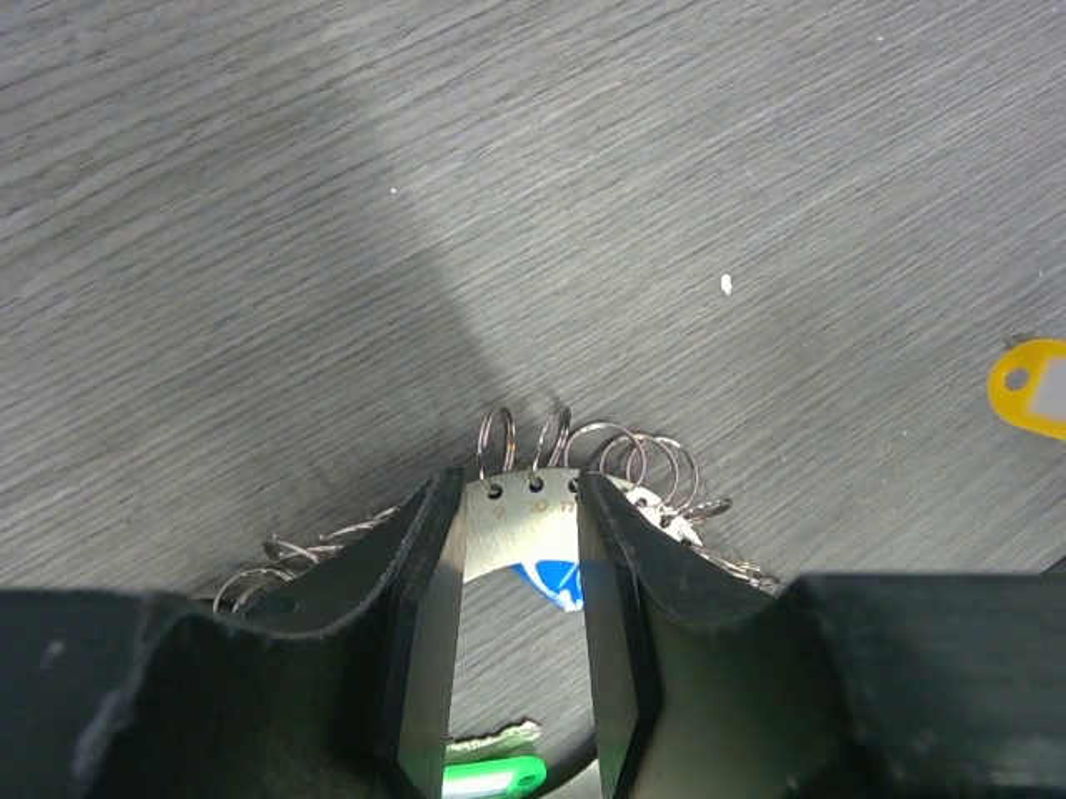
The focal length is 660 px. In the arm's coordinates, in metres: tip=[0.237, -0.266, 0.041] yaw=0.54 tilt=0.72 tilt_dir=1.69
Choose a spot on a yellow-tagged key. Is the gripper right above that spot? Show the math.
Yellow-tagged key: at (1026, 382)
Going straight down, the gripper lands at: (485, 450)
Offset right in the image ≈ 0.119 m
Offset up in the image ≈ 0.022 m
Image right, in the arm's axes = (cos(yaw), sin(yaw)) = (cos(0.54), sin(0.54)) = (0.858, 0.514)
Image up, in the arm's axes = (-sin(yaw), cos(yaw)) = (-0.514, 0.858)
Move = offset right · image right + offset up · image up = 0.119 · (0.858, 0.514) + 0.022 · (-0.514, 0.858) = (0.091, 0.080) m
New position = tip + move = (0.237, -0.266) + (0.091, 0.080) = (0.328, -0.186) m
Distance to move = √(0.091² + 0.080²) = 0.121 m
Lined up (within 0.02 m)? 0.121 ≥ 0.02, so no
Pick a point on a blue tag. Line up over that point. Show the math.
Blue tag: at (557, 578)
Going straight down, the gripper lands at: (485, 450)
Offset right in the image ≈ 0.018 m
Offset up in the image ≈ -0.038 m
Image right, in the arm's axes = (cos(yaw), sin(yaw)) = (cos(0.54), sin(0.54)) = (0.858, 0.514)
Image up, in the arm's axes = (-sin(yaw), cos(yaw)) = (-0.514, 0.858)
Move = offset right · image right + offset up · image up = 0.018 · (0.858, 0.514) + (-0.038) · (-0.514, 0.858) = (0.035, -0.023) m
New position = tip + move = (0.237, -0.266) + (0.035, -0.023) = (0.272, -0.289) m
Distance to move = √(0.035² + (-0.023)²) = 0.042 m
Lined up before moving (within 0.02 m)? 0.042 ≥ 0.02, so no
